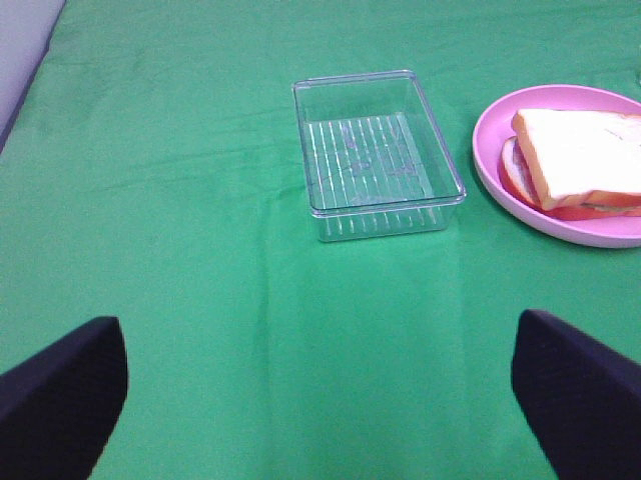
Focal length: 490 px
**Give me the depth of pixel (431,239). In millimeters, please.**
449 mm

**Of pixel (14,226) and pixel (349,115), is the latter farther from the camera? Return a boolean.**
true

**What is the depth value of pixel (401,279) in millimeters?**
421 mm

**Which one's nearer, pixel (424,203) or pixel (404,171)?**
pixel (424,203)

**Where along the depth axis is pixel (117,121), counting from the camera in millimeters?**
565 mm

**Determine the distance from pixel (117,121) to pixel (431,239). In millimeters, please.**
373 mm

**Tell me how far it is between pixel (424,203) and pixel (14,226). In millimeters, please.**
378 mm

